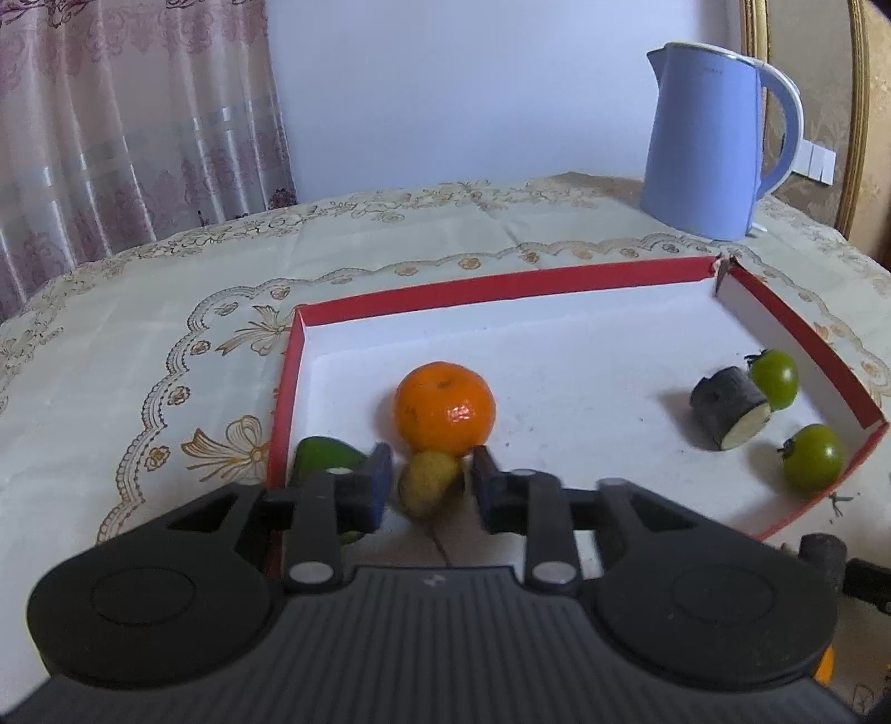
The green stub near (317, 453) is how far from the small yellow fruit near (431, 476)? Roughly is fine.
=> 0.04m
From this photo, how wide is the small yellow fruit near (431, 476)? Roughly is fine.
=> 0.03m
